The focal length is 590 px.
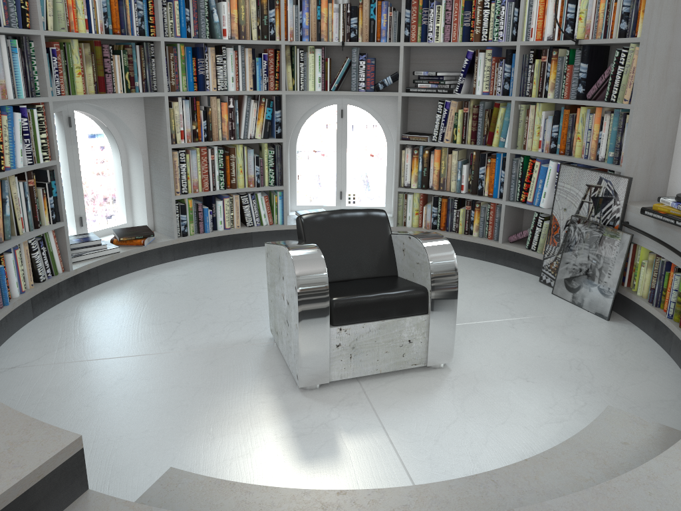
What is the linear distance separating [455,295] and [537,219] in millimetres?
1713

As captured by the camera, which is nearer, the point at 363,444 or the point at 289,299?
the point at 363,444

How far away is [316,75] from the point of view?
476 cm

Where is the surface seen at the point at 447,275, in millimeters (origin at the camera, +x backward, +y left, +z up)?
(-2879, -524, -185)

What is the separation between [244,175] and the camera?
15.9 ft

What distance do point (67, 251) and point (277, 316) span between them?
163 cm

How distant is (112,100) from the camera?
4.35 m

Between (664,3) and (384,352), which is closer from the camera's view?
(384,352)

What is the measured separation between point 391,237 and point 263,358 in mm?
953

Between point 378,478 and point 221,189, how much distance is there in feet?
10.0

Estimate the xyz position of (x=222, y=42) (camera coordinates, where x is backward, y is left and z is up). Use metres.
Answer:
(-4.43, 0.89, 1.47)

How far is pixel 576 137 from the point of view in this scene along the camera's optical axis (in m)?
4.02

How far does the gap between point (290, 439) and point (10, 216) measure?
218cm

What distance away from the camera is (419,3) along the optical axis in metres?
4.51

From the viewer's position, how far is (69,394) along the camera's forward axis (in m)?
2.74

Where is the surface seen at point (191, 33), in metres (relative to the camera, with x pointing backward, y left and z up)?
(-4.35, 1.10, 1.51)

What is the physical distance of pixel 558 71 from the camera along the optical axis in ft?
13.2

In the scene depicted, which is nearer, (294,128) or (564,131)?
(564,131)

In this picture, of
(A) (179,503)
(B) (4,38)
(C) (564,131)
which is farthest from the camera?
(C) (564,131)

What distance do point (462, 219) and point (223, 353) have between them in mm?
2417

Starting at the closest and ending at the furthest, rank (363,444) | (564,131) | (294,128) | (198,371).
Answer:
(363,444) < (198,371) < (564,131) < (294,128)

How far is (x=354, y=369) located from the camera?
2.84 m

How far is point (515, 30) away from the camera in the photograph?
4.21 m
